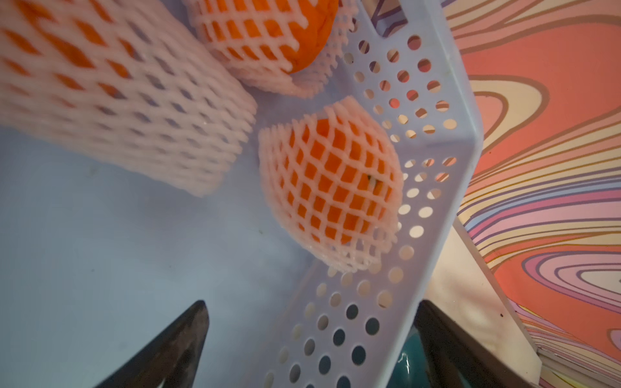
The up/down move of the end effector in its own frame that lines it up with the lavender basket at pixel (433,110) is seven centimetres up.
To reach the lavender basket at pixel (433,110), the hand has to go right.
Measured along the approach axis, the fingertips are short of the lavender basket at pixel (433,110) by ten centimetres.
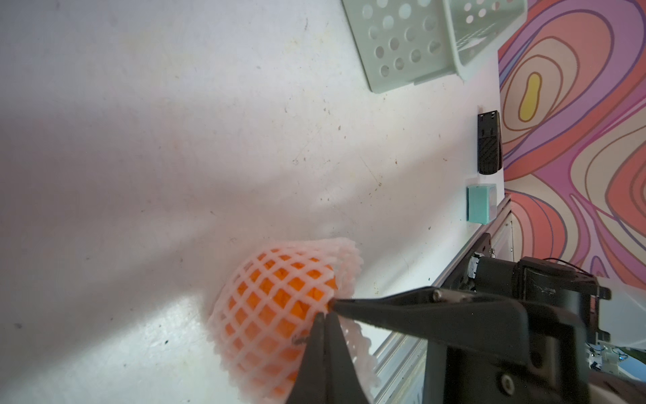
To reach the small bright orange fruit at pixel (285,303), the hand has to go left.
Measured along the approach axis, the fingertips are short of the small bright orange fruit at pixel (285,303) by one centimetre.
